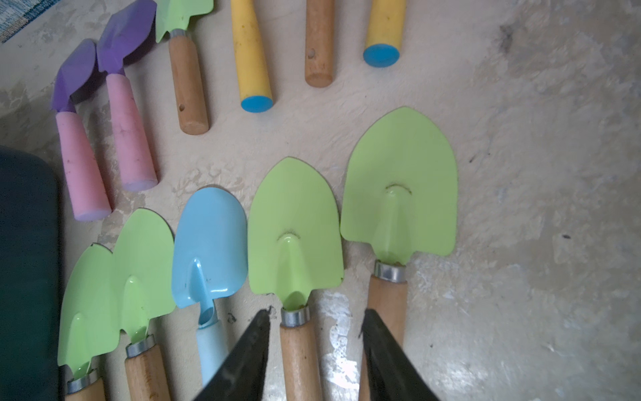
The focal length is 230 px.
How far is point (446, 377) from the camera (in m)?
0.140
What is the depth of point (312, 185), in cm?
17.8
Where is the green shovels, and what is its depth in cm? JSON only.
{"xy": [294, 226], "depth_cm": 17.5}
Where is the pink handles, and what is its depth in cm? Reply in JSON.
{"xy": [127, 139], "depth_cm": 19.8}
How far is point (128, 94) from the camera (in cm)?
20.9
